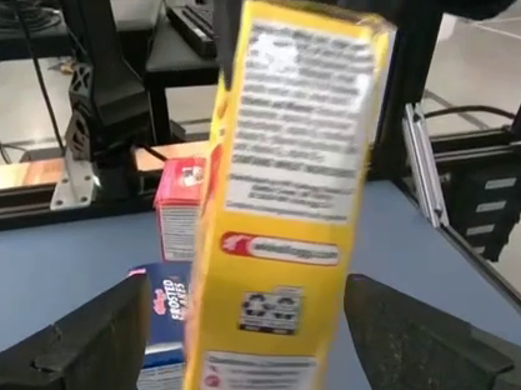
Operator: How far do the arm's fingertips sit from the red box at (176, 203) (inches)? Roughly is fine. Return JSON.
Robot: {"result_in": 9}
